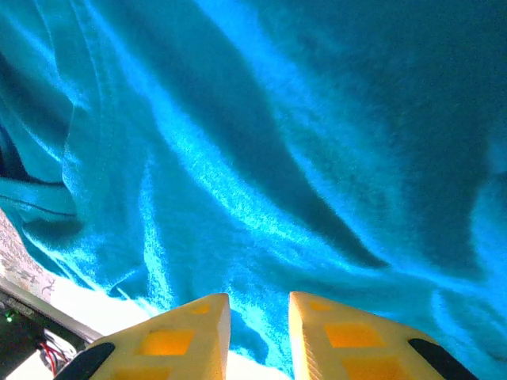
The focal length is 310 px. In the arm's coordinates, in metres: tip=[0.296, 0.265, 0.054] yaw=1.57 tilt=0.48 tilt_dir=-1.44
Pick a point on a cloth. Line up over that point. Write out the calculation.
Cloth: at (256, 150)
Spot straight below the gripper: (288, 259)
Gap right in the picture ≈ -0.011 m
Gap up in the picture ≈ 0.042 m
Picture right, in the arm's axes = (cos(yaw), sin(yaw)) = (cos(1.57), sin(1.57)) = (0.001, 1.000)
Picture up, in the arm's axes = (-sin(yaw), cos(yaw)) = (-1.000, 0.001)
Move = gap right * picture right + gap up * picture up = -0.011 * (0.001, 1.000) + 0.042 * (-1.000, 0.001) = (-0.042, -0.011) m
Goal = tip + move = (0.296, 0.265) + (-0.042, -0.011) = (0.254, 0.254) m
Length of the move = sqrt((-0.042)^2 + (-0.011)^2) = 0.043 m
Lined up before moving (within 0.02 m)? 0.043 >= 0.02, so no
